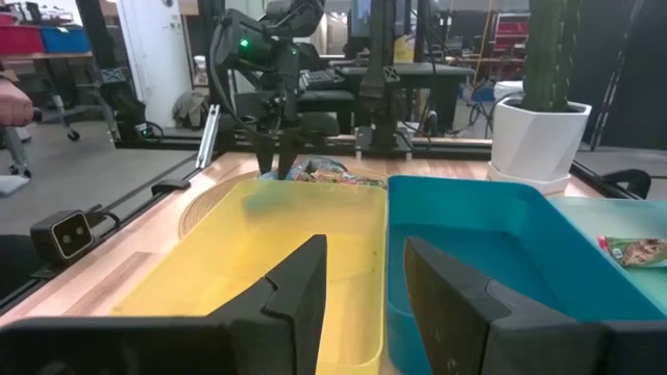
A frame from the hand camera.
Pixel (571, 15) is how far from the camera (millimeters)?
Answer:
489 millimeters
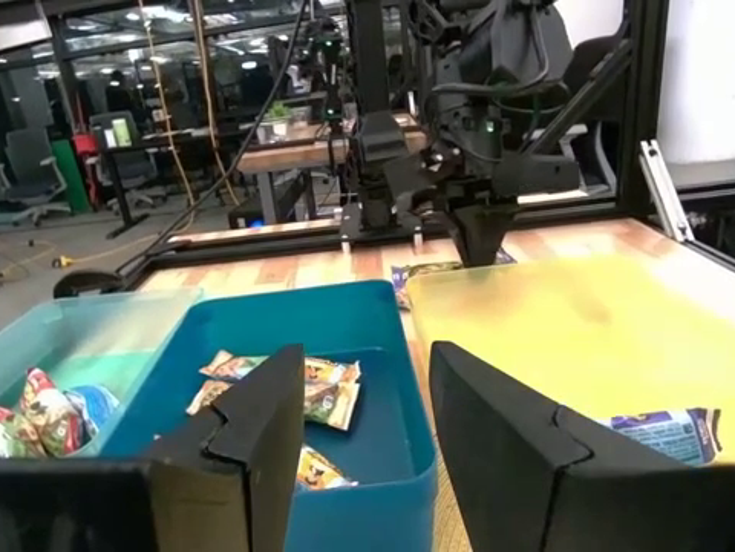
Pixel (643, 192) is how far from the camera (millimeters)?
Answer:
739 millimeters
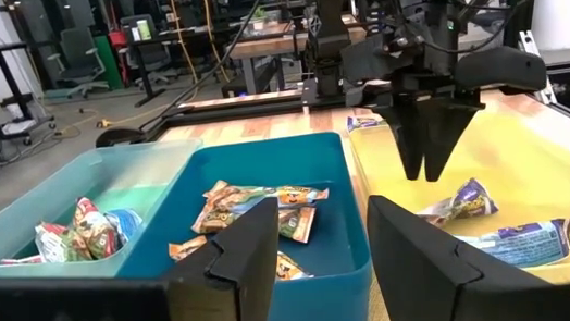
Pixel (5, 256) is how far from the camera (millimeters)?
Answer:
387 millimeters
